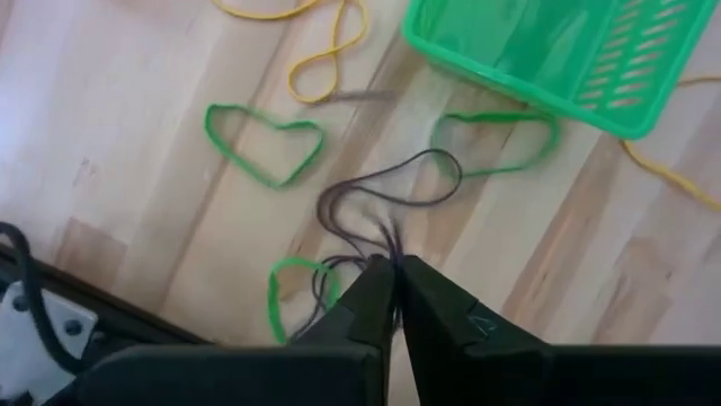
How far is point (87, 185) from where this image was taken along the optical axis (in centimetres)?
21.5

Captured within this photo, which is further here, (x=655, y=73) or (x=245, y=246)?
(x=245, y=246)

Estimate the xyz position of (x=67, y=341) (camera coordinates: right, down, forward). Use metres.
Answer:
(-0.163, 0.074, 0.198)

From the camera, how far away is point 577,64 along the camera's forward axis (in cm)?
20.2

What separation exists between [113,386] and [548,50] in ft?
0.769

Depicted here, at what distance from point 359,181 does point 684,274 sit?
0.205 meters

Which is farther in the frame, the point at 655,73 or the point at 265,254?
the point at 265,254

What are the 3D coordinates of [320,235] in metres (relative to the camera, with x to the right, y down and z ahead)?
(-0.026, 0.017, 0.217)

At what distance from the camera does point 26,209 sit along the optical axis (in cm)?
21.7

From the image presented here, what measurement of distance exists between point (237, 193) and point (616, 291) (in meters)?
0.237

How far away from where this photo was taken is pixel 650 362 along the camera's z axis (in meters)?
0.035

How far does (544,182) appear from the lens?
8.34 inches

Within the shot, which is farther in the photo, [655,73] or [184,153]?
[184,153]

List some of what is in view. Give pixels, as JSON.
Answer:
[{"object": "dark brown rubber band", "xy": [388, 197]}]

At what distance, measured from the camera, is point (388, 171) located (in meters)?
0.212

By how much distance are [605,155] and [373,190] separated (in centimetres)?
13.6

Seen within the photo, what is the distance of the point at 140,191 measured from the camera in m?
0.215

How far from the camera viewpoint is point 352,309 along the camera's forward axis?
7.1 centimetres
